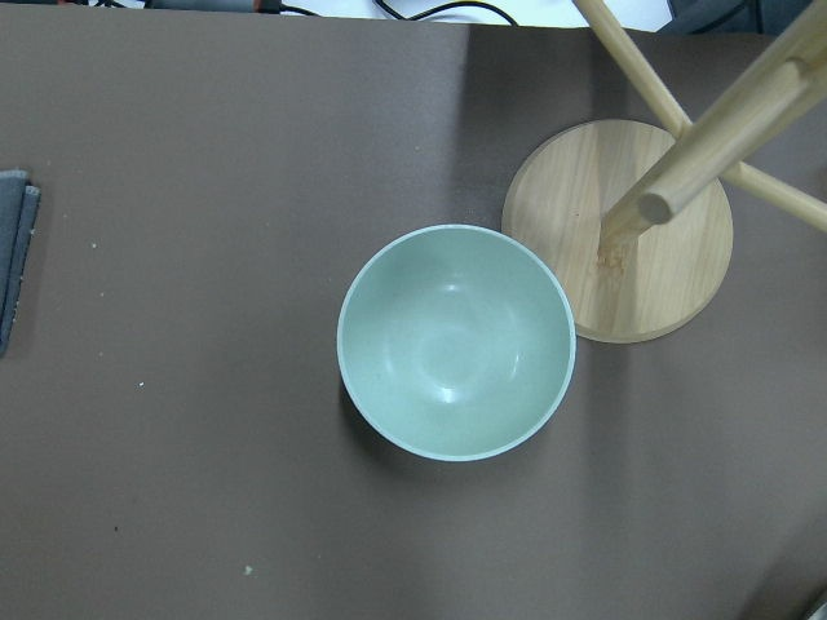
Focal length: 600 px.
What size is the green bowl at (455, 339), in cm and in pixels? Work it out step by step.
True size ≈ 13.3 cm
Edge pixels: (337, 342), (574, 342)
Size in the image = 574 - 337 = 237 px
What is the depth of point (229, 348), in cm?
39.4
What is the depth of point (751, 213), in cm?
39.8
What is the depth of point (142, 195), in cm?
41.1
